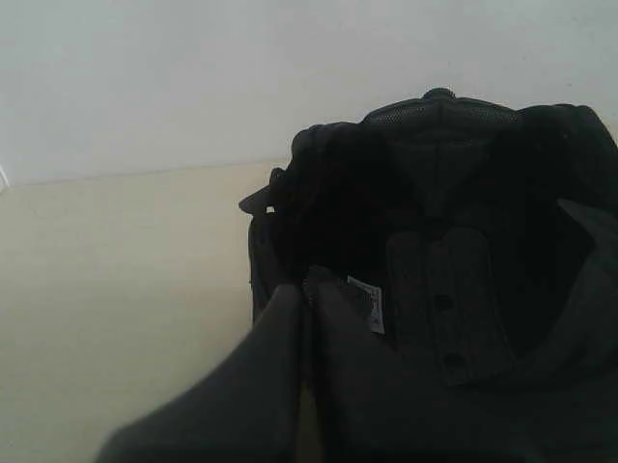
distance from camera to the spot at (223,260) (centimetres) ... 49.3
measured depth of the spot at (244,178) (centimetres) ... 66.1
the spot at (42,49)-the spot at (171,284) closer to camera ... spot at (171,284)
